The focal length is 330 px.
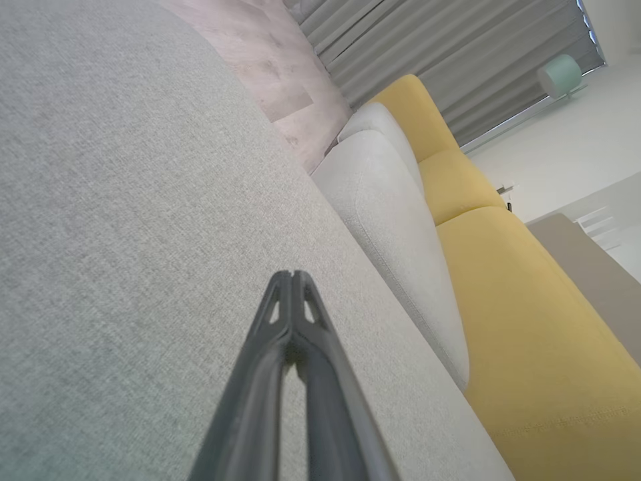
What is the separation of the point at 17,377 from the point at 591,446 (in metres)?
0.974

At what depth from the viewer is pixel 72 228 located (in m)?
0.125

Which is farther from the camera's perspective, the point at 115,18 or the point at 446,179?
the point at 446,179

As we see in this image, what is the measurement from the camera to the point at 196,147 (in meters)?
0.223

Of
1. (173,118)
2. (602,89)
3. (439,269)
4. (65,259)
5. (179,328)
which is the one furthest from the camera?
(602,89)

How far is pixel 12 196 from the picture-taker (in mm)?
112

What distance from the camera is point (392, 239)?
0.695 m

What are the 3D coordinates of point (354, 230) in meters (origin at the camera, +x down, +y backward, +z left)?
(-0.020, -0.643, -0.065)

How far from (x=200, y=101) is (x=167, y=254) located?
0.161 metres

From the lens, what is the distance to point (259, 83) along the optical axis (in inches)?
60.44

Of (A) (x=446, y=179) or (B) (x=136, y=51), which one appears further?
(A) (x=446, y=179)

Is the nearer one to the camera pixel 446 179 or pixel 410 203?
pixel 410 203

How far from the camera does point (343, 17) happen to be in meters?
3.175

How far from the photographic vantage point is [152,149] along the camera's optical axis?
18.6 cm

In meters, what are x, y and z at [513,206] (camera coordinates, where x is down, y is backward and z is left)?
(-0.200, -2.057, -1.150)

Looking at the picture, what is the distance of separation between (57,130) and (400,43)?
12.068 ft

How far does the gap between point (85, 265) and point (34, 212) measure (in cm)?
2.8

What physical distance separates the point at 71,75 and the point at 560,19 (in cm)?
401.5

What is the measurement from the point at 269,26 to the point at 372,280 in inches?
93.88

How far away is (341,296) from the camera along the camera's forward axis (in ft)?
0.948

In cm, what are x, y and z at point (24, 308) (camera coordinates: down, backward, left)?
(2.3, -10.0, 10.2)

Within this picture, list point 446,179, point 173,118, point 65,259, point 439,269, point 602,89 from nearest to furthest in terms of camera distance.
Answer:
point 65,259 → point 173,118 → point 439,269 → point 446,179 → point 602,89

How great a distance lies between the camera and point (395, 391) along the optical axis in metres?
0.287
